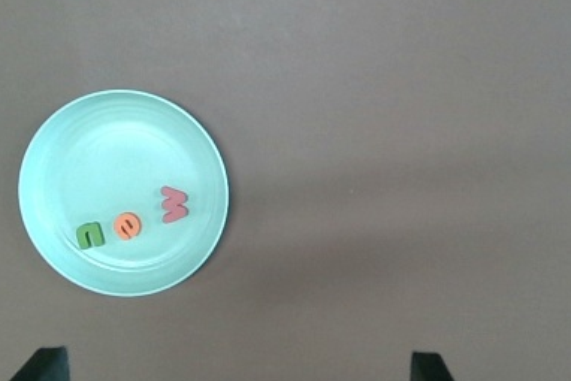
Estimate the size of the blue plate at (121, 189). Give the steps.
Actual span ≈ 20.0 cm
Opposite edges: (18, 192), (227, 192)
Span in the image = 227 - 18 = 209 px
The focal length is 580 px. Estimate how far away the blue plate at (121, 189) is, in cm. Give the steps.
Depth = focal length · actual span / span in the image = 580 · 20.0 / 209 = 55.5 cm
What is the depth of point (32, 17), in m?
0.553
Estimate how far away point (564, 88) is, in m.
0.559
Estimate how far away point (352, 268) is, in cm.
57.8
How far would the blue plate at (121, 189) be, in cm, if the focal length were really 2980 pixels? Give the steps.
Depth = focal length · actual span / span in the image = 2980 · 20.0 / 209 = 285.2 cm
